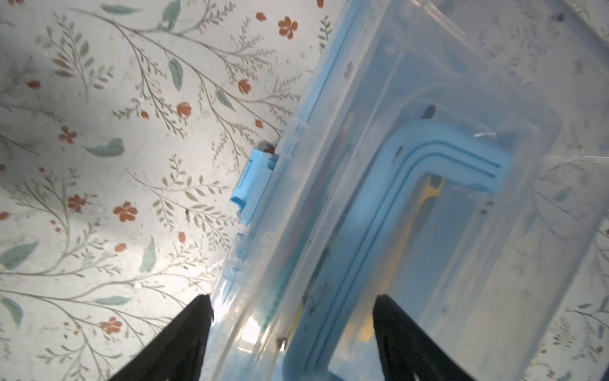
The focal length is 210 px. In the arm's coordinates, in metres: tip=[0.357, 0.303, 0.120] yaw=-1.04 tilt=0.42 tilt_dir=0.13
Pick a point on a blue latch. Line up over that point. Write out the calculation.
Blue latch: pixel (250, 187)
Going straight down, the gripper lands at: (271, 233)
Gap right in the image ≈ -0.019 m
Gap up in the image ≈ 0.043 m
Image right, in the arm's axes = (cos(yaw), sin(yaw)) = (cos(-1.04), sin(-1.04)) = (0.506, -0.862)
Image up, in the arm's axes = (-sin(yaw), cos(yaw)) = (0.862, 0.506)
Move = gap right · image right + gap up · image up = -0.019 · (0.506, -0.862) + 0.043 · (0.862, 0.506) = (0.027, 0.038) m
Goal = tip + move = (0.357, 0.303) + (0.027, 0.038) = (0.384, 0.341) m
Length of the move = √(0.027² + 0.038²) = 0.047 m
Already lined up (within 0.02 m)? 0.047 ≥ 0.02, so no
